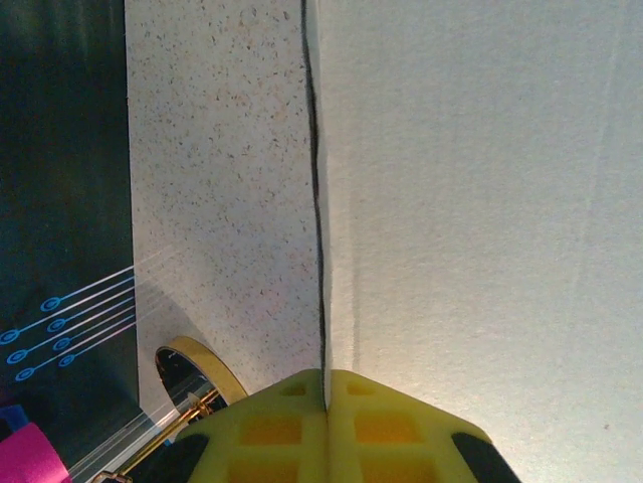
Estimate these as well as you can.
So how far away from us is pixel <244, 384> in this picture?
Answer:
391 millimeters
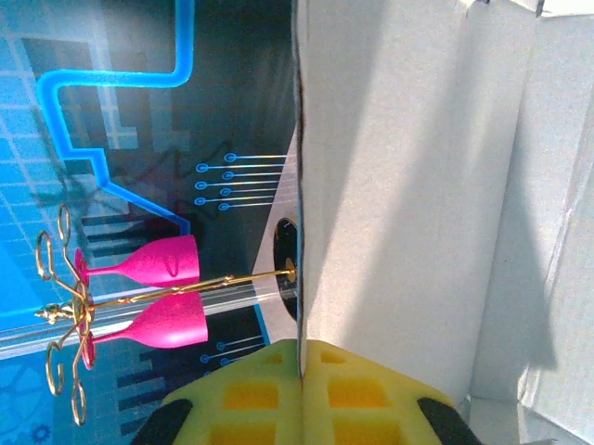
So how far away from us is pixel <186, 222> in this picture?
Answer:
602 millimeters
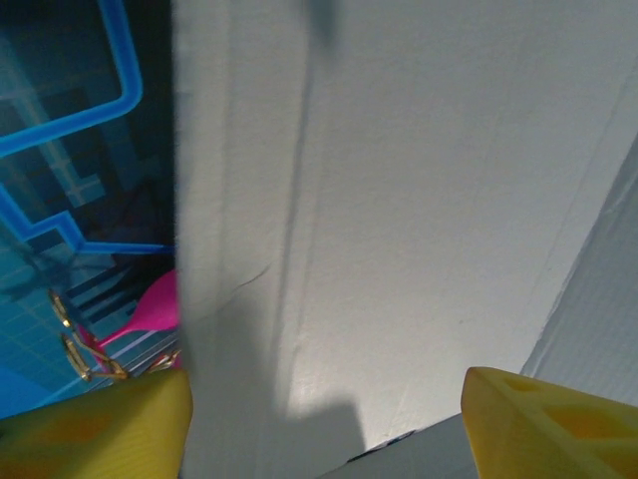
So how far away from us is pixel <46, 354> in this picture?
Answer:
538 millimeters
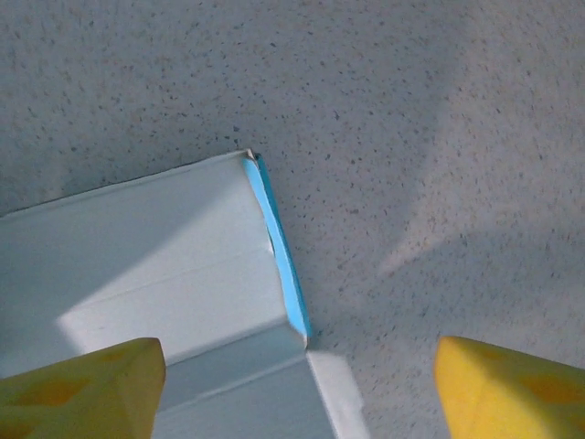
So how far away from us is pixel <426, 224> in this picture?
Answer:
292 millimeters
